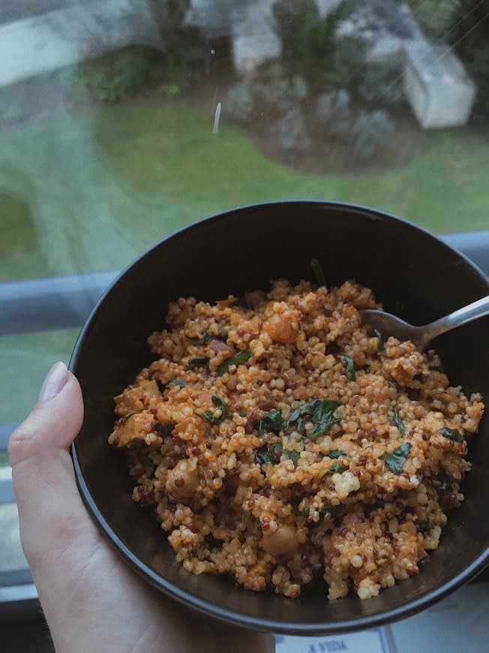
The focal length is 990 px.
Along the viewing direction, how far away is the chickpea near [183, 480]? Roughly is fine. Around 0.31 m.
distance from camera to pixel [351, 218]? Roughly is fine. It's 0.35 m away.
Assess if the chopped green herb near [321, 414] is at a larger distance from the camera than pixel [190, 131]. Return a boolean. False
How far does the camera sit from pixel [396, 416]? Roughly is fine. About 0.33 m from the camera.
